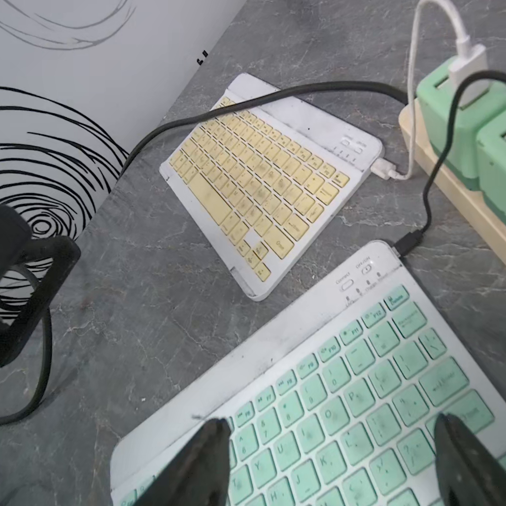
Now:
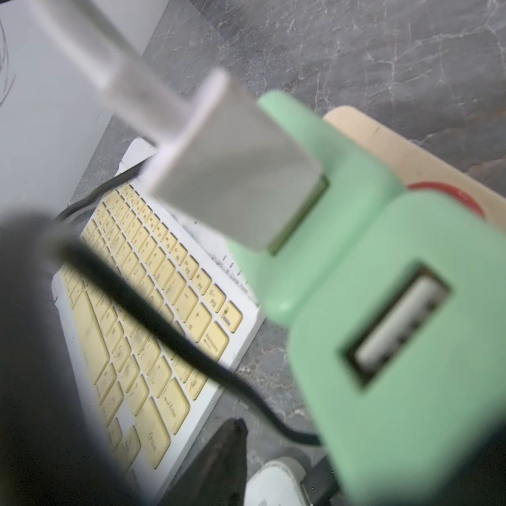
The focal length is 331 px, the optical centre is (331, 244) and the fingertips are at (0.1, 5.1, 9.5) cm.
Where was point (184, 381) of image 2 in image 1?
[303, 214]
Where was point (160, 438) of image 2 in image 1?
[287, 242]
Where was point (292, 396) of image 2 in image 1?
[382, 216]
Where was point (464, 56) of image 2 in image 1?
out of view
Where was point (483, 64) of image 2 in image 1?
out of view
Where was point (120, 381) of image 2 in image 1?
[245, 220]
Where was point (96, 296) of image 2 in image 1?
[213, 175]
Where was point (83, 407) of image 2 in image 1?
[208, 238]
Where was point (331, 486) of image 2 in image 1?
[411, 247]
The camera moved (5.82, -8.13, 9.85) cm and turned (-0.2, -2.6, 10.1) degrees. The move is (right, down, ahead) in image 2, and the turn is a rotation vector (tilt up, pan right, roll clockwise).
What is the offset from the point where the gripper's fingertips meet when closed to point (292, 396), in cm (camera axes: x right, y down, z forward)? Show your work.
Match in image 1: (382, 216)
Lens distortion: small
With the camera's turn undone = (382, 216) rotated by (0.2, 2.6, -10.1) degrees = (392, 205)
Shift in y = 205 - 396 = -191 px
Pixels from centre = 205 - 244 = -39 px
Depth = (focal length * move down - pixels from centre * move ahead) / shift = (331 * (-8.13) - (-39) * 9.85) / (-191) = (-2691.03 - (-384.15)) / (-191) = -2306.88 / (-191) = 12.1 cm
Right of the camera ~ -1.4 cm
Down from the camera ~ 5.2 cm
Offset = (right, down, depth) - fingertips = (-1.4, 5.2, 12.1) - (0.1, 5.1, 9.5) = (-1.5, 0.1, 2.6) cm
Between the fingers? no
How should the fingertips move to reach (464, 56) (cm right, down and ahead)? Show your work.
Match in image 1: out of view, so can't triangulate
Depth ~ 13.7 cm
Right of the camera ~ 5.5 cm
Down from the camera ~ -7.3 cm
Offset = (right, down, depth) - fingertips = (5.5, -7.3, 13.7) - (0.1, 5.1, 9.5) = (5.4, -12.4, 4.2) cm
Between the fingers? no
